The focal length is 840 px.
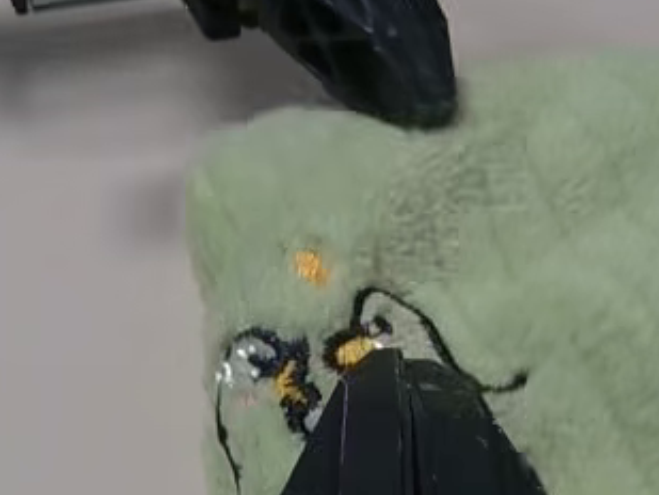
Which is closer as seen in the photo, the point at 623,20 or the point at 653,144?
the point at 653,144

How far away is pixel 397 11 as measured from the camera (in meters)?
0.18

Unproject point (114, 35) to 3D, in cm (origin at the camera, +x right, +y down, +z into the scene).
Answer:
(-7.6, -7.4, 29.8)

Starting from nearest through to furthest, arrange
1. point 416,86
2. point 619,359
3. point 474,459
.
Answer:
point 474,459
point 619,359
point 416,86

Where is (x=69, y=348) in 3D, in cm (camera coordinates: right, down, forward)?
(-5.9, 2.3, 18.7)

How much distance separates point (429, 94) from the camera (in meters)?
0.18

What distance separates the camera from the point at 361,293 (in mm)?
141

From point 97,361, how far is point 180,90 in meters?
0.11

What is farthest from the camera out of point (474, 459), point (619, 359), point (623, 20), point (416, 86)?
point (623, 20)

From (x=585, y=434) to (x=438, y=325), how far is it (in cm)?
2.9

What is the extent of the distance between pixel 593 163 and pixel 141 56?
0.17 m

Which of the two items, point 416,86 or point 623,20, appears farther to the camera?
point 623,20

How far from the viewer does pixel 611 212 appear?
177 mm

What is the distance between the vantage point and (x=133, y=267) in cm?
20.8

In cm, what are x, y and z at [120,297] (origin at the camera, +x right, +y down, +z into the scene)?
(-5.0, 1.2, 20.0)

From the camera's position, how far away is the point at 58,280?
20.4cm

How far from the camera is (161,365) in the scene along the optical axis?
184 millimetres

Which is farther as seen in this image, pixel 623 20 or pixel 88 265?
pixel 623 20

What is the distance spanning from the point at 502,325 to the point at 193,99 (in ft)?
0.52

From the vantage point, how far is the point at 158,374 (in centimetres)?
18.2

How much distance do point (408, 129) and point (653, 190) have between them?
5.4 centimetres

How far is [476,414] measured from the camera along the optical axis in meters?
0.10
